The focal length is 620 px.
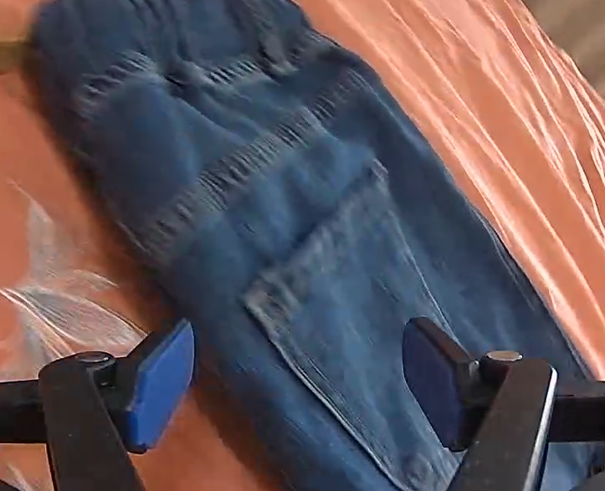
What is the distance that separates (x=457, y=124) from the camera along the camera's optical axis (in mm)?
506

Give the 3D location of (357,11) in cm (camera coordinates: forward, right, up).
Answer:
(48.3, 4.4, 18.6)

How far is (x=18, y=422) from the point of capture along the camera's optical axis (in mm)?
88

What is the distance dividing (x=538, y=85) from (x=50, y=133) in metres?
0.69

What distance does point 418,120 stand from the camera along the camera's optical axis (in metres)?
0.45

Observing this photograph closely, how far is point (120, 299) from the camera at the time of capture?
0.770ft

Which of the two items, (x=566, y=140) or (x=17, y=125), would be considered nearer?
(x=17, y=125)

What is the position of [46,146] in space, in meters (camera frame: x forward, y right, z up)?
(0.237, -0.102, 0.038)

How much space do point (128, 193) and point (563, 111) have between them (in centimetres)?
70.3

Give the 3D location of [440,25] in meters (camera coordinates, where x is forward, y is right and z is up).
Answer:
(0.599, 0.139, 0.218)

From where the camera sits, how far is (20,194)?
219 millimetres

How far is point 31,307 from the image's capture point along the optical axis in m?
0.21

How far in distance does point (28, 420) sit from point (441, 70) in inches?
20.57

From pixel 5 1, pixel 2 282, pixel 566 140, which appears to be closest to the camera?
pixel 2 282

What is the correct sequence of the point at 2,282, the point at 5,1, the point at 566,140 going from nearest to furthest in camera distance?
the point at 2,282 < the point at 5,1 < the point at 566,140

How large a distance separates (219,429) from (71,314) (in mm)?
70

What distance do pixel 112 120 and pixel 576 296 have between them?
0.43 m

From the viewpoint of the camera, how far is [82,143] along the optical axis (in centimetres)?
23.4

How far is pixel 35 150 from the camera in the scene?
0.23m

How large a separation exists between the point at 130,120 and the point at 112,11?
51 mm

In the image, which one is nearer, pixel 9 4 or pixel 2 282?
pixel 2 282

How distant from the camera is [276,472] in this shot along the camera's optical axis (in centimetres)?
24.2
